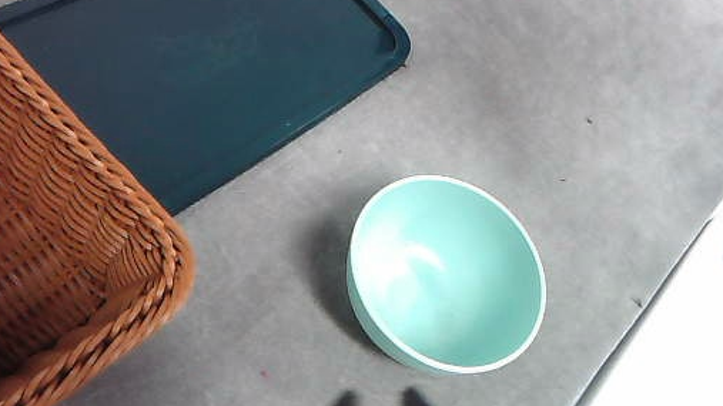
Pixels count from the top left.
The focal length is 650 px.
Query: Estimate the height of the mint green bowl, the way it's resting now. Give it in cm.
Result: It's 4.5 centimeters tall.
